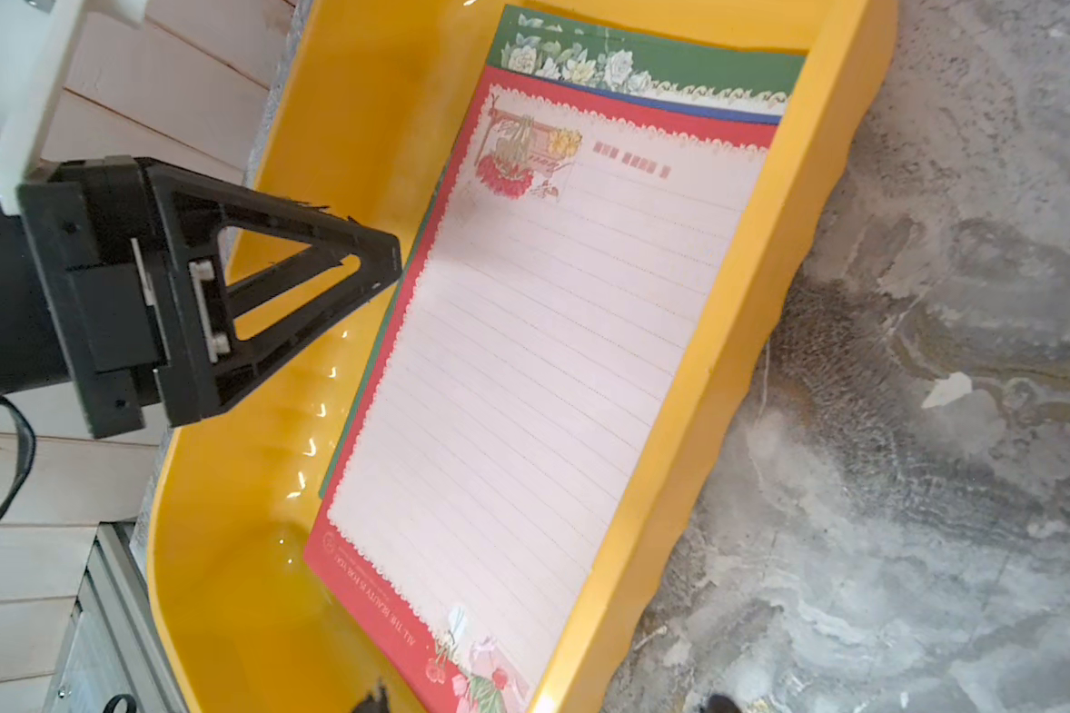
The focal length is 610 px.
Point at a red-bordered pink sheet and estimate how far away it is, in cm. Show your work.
Position in the image: (539, 378)
Opposite edges: (407, 681), (655, 36)
Span in the image = √((655 − 407)² + (681 − 36)²) = 691 px
Actual span ≈ 27.1 cm
Distance from the camera = focal length × actual span ÷ span in the image = 610 × 27.1 ÷ 691 = 23.9 cm
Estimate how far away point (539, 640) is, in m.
0.228
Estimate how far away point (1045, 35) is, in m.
0.164
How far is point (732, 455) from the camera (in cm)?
20.1
